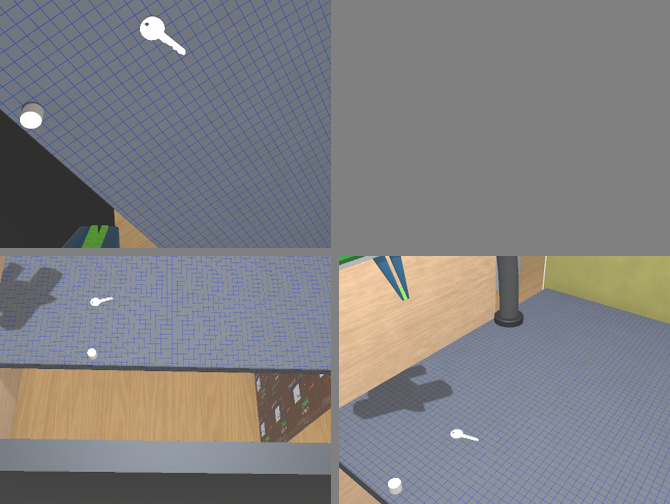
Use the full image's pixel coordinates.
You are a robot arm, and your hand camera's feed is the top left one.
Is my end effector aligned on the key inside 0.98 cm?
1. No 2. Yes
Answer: 1
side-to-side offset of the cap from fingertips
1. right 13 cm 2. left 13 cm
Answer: 2
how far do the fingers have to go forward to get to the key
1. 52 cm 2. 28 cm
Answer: 2
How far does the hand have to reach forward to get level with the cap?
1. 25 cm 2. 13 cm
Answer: 1
